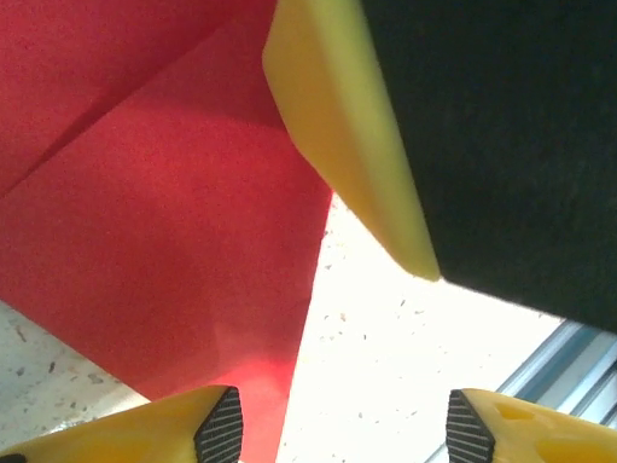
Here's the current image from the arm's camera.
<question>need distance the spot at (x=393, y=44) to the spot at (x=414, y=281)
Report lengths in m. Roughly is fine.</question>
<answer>approx 0.11 m</answer>
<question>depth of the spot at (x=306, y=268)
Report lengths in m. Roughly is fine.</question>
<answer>Looks like 0.12 m.</answer>
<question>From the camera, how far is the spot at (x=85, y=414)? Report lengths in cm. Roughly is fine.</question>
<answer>Roughly 10 cm.</answer>
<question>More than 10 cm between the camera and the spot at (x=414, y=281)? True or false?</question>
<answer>true</answer>
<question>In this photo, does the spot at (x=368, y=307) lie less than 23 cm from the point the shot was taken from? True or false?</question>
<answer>true</answer>
